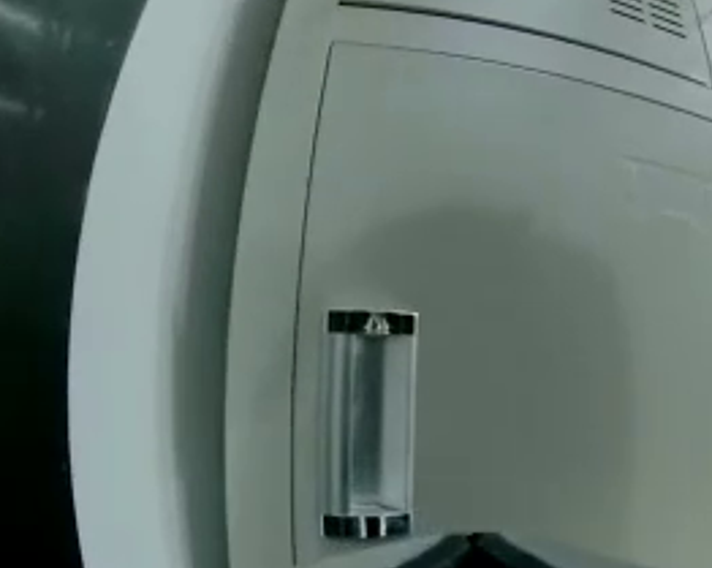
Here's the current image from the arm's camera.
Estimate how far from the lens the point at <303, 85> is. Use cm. The point at <303, 85> sits about 21.9 cm away.
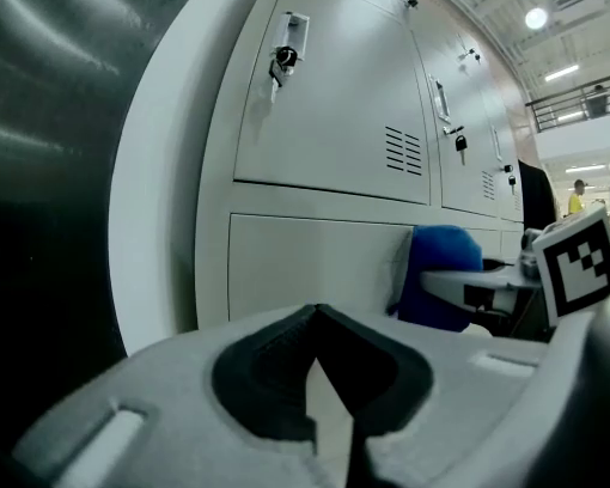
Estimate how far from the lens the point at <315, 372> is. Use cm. The point at <315, 372> sits about 20.1 cm away.
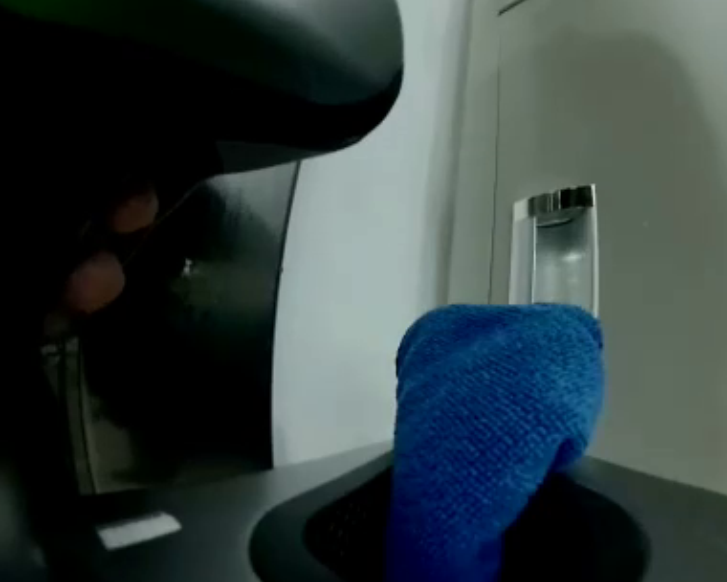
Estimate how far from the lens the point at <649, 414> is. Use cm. The point at <649, 414> sits about 6.5 cm away.
